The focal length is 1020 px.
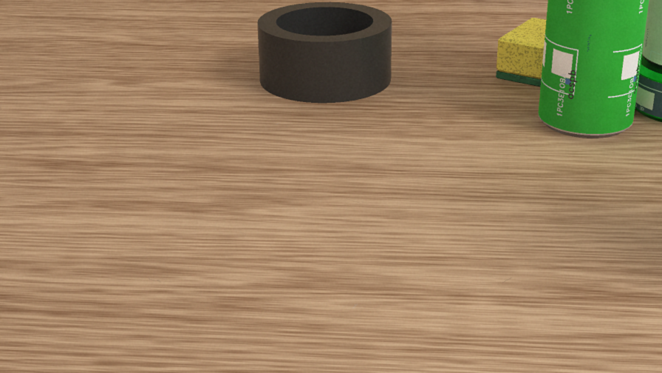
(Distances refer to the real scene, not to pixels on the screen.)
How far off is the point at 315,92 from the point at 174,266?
25.0 cm

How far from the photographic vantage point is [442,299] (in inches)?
20.48

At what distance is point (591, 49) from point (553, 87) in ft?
0.131

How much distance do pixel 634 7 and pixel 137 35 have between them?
1.494ft

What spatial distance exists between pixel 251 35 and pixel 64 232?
375 millimetres

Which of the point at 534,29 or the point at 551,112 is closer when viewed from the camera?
the point at 551,112

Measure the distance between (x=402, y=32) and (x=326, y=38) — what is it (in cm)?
18.5

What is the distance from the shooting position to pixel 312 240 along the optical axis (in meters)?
0.576

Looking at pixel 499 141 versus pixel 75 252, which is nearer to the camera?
pixel 75 252

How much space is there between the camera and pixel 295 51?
753mm

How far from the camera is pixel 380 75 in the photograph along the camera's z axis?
77.9 centimetres

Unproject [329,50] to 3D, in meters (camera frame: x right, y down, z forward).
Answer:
(-0.001, -0.100, 0.748)

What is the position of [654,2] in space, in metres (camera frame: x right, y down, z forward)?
(0.226, -0.128, 0.710)

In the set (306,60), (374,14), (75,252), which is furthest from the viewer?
(374,14)

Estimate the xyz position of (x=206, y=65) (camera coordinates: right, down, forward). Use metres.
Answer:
(-0.104, -0.101, 0.845)

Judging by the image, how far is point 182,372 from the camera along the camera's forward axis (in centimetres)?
46.7

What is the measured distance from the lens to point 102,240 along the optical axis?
0.579 metres

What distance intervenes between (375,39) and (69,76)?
254mm

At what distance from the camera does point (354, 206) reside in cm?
61.4

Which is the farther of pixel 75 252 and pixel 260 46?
pixel 260 46

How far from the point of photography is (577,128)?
0.697 metres

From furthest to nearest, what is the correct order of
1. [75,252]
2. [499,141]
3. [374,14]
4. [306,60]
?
1. [374,14]
2. [306,60]
3. [499,141]
4. [75,252]

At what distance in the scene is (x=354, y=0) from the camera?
101.5cm
